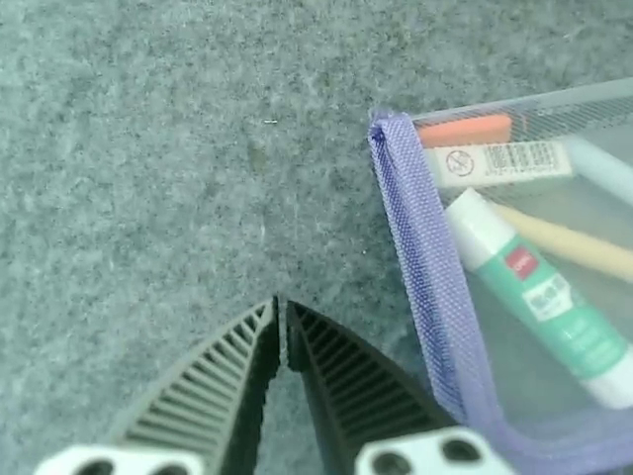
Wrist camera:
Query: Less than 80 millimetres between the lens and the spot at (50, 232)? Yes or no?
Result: no
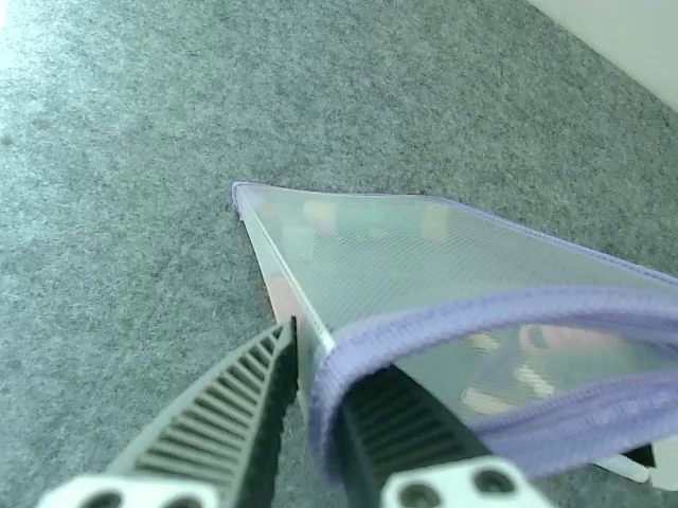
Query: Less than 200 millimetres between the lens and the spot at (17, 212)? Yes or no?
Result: no
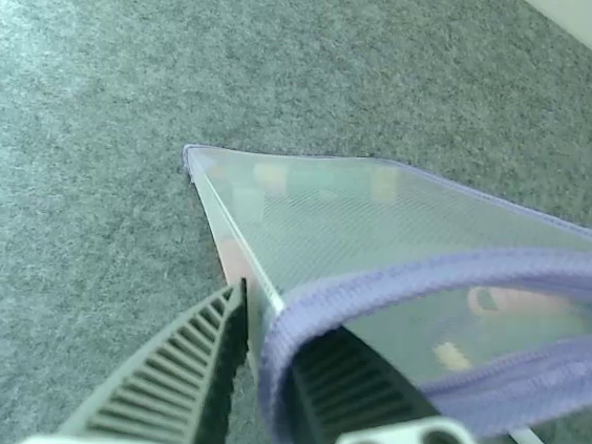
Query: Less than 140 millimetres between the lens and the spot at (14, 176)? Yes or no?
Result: no
